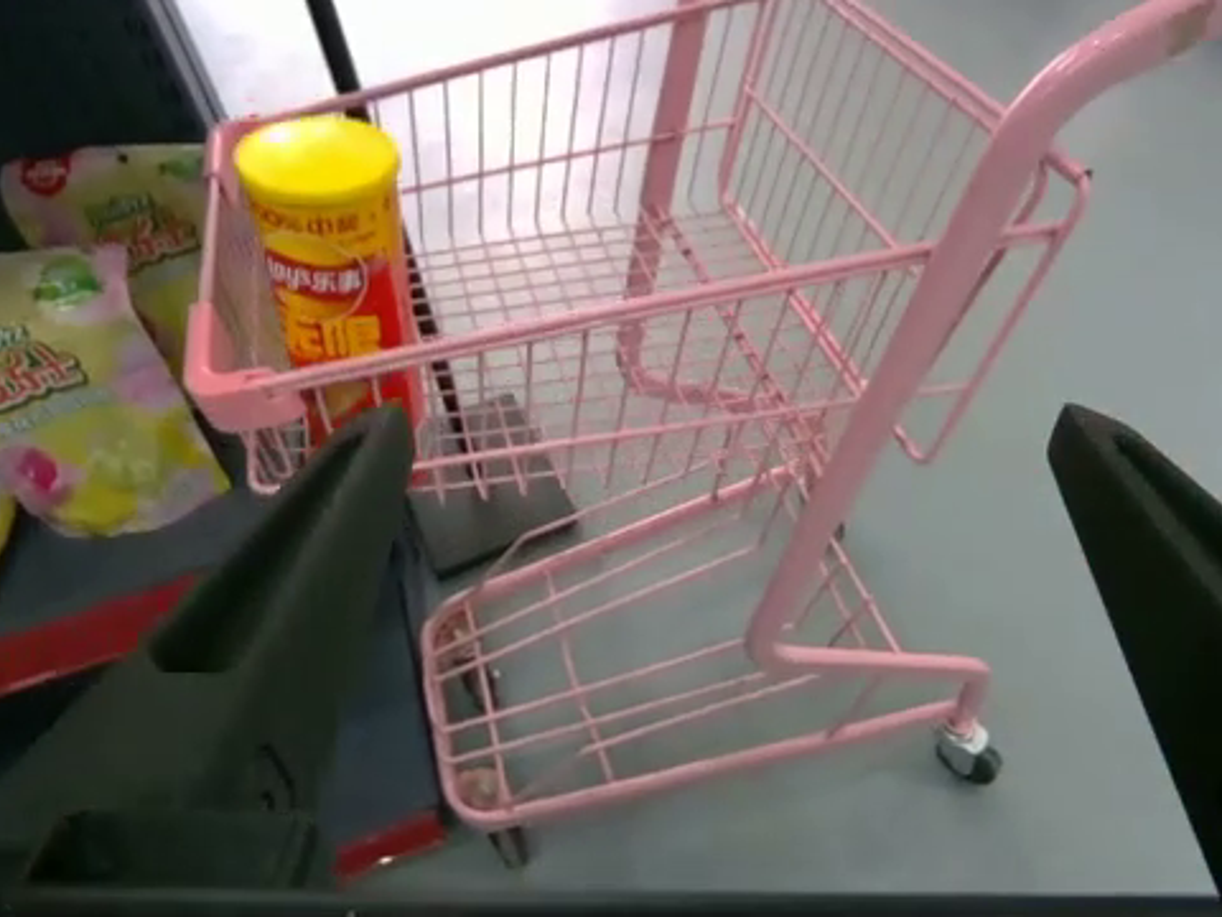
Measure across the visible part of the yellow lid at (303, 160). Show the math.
True size ≈ 6.9 cm
Edge pixels: (235, 160), (398, 160)
Size in pixels = 398 - 235 = 163 px
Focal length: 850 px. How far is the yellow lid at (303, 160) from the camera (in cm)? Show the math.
Depth = focal length * true size / size in pixels = 850 * 6.9 / 163 = 36.0 cm
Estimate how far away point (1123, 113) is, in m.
2.013
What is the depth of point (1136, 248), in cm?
164.8
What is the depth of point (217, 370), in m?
0.441
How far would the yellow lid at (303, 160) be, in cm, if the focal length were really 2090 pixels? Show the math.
Depth = focal length * true size / size in pixels = 2090 * 6.9 / 163 = 88.5 cm
